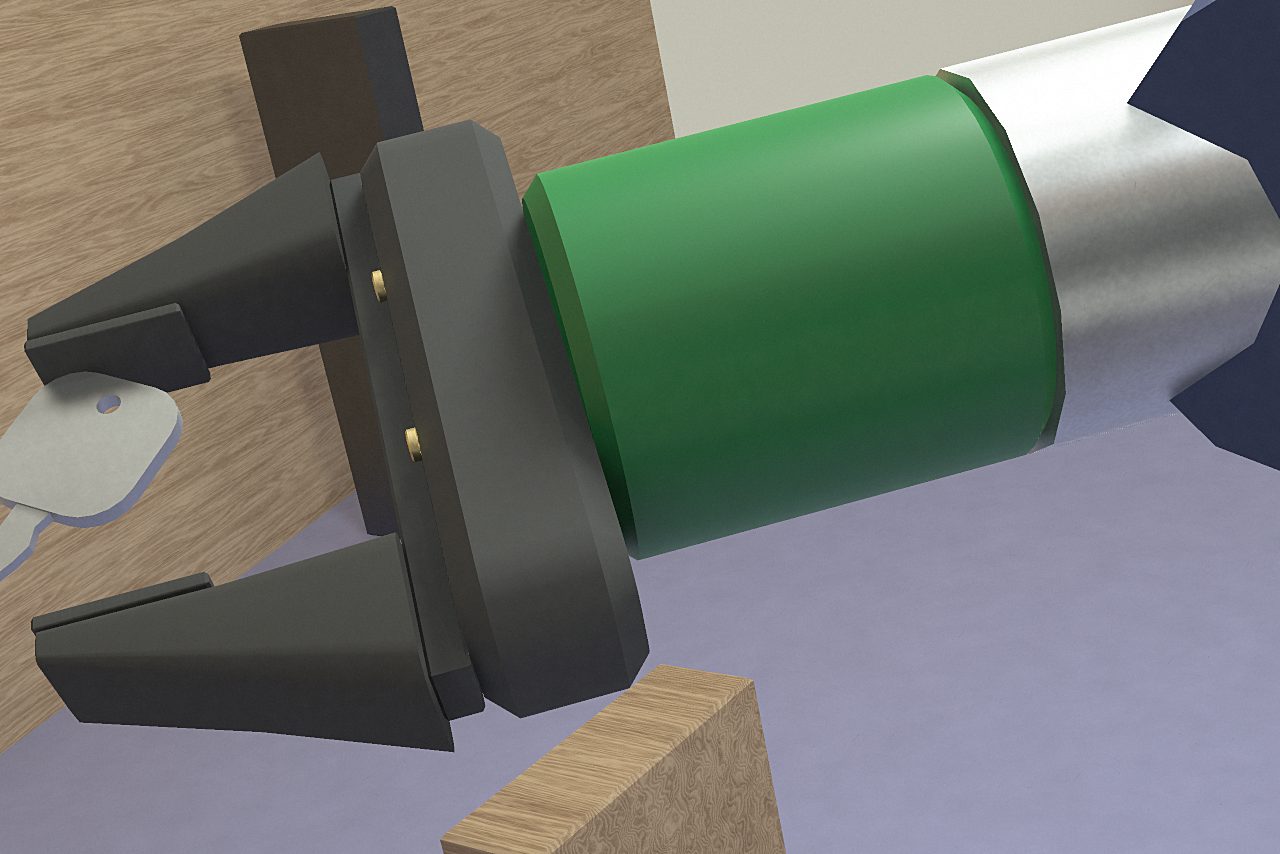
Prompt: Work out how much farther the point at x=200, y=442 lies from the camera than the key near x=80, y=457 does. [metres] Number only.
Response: 2.78

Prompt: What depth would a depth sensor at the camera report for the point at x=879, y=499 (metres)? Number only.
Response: 2.90

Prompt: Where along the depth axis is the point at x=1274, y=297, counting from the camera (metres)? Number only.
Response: 0.26

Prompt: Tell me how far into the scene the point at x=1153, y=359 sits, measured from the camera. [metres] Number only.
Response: 0.26

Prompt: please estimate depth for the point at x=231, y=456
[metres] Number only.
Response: 3.13

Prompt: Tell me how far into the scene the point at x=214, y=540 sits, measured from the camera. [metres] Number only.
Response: 3.08

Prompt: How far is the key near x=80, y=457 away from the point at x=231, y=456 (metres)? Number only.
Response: 2.93

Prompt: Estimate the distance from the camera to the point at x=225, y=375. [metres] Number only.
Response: 3.13

